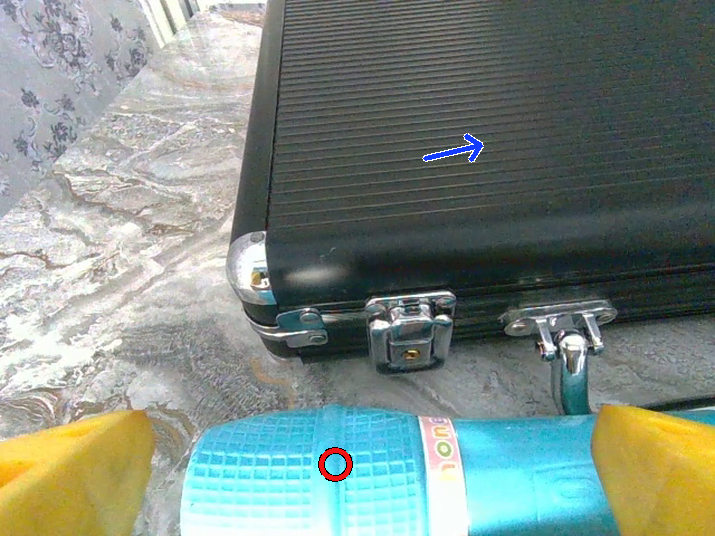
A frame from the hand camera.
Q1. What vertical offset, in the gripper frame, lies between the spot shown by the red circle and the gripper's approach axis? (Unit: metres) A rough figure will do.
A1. down: 0.02 m

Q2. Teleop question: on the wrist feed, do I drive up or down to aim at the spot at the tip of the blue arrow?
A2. up

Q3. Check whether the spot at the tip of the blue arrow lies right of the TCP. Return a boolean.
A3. true

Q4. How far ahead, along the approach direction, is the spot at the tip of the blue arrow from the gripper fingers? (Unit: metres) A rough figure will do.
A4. 0.08 m

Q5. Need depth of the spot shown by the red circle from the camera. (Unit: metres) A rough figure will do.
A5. 0.11 m

